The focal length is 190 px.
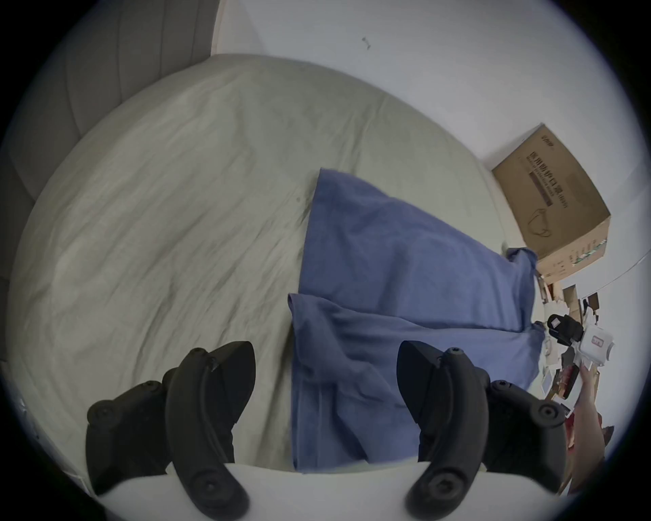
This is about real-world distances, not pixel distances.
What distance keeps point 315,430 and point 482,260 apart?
376 mm

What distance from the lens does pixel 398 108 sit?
47.6cm

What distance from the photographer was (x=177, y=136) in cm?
17.1

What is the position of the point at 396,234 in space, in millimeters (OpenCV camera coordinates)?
(83, -32, 217)

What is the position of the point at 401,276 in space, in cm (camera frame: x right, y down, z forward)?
(8.1, 1.6, 19.6)

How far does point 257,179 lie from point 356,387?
221mm

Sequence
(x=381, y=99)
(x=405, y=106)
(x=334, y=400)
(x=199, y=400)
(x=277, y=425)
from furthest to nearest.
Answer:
(x=405, y=106)
(x=381, y=99)
(x=334, y=400)
(x=277, y=425)
(x=199, y=400)

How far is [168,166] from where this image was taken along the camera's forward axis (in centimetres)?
15.3

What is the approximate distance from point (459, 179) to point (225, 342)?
56.5 cm

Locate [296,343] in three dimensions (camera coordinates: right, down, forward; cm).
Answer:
(-2.3, 6.2, 13.8)

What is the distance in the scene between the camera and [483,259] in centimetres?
28.9

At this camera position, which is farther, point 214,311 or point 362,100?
point 362,100

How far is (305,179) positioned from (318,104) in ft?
0.765

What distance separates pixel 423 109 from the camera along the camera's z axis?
60.3cm

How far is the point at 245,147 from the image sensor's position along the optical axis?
0.196 metres

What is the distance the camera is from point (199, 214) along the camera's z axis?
150mm

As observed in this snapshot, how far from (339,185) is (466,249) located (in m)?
0.243

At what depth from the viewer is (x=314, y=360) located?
5.38 inches

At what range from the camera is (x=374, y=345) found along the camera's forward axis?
0.154 meters

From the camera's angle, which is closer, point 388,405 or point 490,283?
point 388,405

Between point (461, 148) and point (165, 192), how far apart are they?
0.970 m

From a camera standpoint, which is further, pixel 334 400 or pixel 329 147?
pixel 329 147

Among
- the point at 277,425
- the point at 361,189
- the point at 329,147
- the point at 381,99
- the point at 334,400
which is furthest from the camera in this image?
the point at 381,99
